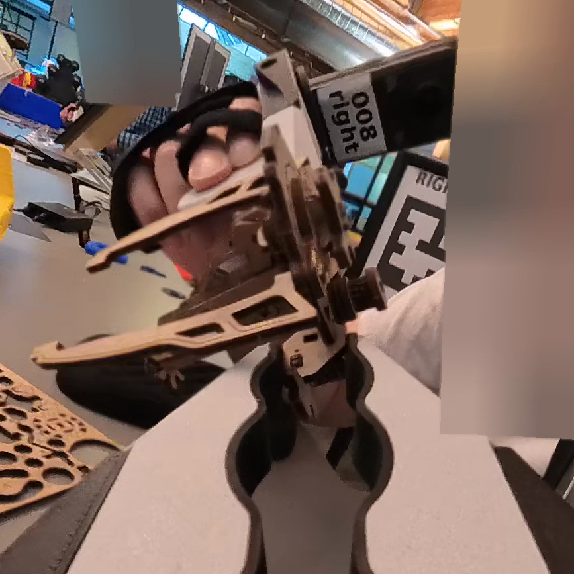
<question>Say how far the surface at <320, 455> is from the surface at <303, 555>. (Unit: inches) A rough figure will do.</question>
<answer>about 6 inches</answer>
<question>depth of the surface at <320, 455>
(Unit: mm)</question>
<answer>about 428 millimeters</answer>
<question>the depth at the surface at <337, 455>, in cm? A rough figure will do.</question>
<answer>about 66 centimeters</answer>
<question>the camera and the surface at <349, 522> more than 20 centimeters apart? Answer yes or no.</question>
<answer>yes</answer>
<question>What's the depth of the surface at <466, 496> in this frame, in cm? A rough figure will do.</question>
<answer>about 8 centimeters</answer>
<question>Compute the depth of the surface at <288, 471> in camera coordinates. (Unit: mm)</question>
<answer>about 381 millimeters</answer>
